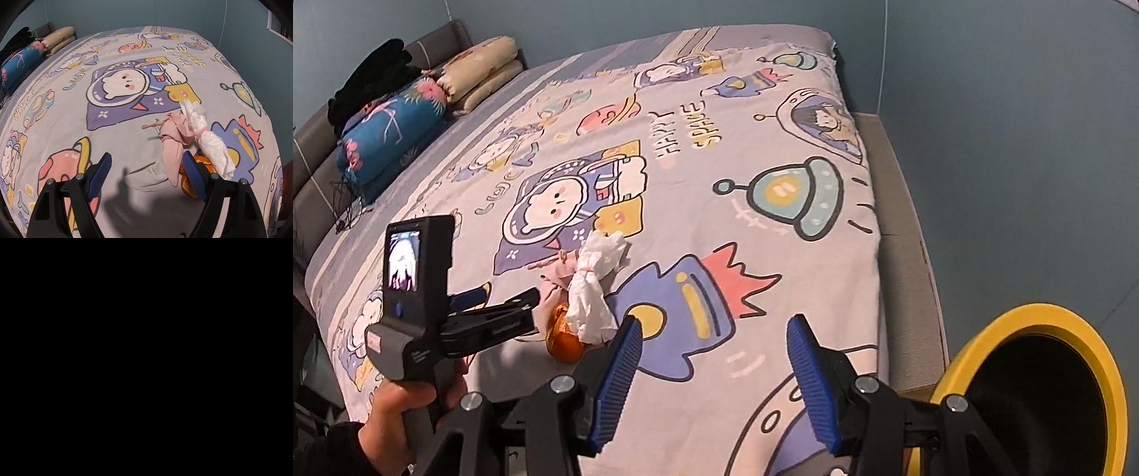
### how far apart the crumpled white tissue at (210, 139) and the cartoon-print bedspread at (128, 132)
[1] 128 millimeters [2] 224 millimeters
[1]

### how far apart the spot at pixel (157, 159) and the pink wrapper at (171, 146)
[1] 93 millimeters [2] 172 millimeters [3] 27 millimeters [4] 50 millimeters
[3]

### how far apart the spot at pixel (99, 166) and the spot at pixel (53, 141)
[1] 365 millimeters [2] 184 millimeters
[2]

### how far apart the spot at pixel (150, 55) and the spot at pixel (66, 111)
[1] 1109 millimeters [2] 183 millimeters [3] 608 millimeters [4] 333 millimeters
[4]

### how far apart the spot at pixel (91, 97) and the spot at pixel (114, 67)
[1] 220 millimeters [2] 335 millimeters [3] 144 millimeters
[3]

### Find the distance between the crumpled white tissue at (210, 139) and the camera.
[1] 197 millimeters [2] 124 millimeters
[2]

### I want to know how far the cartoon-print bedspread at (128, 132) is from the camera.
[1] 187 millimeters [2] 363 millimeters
[1]

